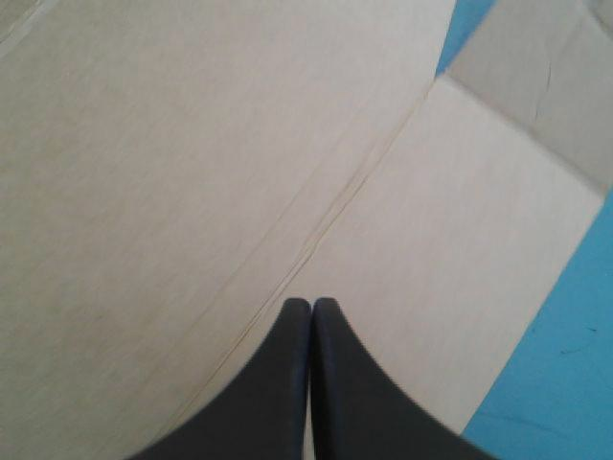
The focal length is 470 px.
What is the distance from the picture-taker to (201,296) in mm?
213

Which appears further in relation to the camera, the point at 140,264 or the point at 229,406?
the point at 140,264

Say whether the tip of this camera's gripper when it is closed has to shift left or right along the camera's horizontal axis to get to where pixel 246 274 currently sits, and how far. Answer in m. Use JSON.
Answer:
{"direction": "left", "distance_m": 0.028}

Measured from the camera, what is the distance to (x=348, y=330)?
0.101m

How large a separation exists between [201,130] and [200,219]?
45mm

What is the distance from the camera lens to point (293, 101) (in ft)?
0.784

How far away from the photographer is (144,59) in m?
0.239

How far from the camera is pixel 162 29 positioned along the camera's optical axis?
24.4cm

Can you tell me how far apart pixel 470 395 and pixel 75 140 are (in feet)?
0.709

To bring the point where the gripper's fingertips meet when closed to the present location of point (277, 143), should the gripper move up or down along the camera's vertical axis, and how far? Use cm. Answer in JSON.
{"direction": "up", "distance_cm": 6.4}

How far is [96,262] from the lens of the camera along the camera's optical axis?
8.42 inches

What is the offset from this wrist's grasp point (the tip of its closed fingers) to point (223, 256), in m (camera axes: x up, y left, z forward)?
(0.010, 0.039, 0.096)

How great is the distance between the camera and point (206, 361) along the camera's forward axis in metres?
0.207

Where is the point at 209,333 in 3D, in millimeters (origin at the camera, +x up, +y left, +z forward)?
(-56, 42, 210)

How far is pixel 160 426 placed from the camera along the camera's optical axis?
19.9cm

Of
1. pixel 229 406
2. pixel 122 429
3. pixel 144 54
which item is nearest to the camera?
pixel 229 406

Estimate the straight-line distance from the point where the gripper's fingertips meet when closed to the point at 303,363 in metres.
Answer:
0.034

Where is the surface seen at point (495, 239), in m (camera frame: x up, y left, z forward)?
(-0.015, -0.091, 0.229)

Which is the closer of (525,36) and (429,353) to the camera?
(429,353)

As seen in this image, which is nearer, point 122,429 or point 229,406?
point 229,406

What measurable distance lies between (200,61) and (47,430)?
7.07 inches

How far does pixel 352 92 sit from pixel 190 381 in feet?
0.517

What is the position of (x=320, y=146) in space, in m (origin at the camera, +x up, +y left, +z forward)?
(0.031, -0.007, 0.234)

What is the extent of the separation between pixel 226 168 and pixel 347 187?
0.194 feet

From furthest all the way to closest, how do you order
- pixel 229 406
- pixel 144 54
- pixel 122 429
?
pixel 144 54, pixel 122 429, pixel 229 406

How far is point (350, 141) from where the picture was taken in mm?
236

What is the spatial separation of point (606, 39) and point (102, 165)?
0.892ft
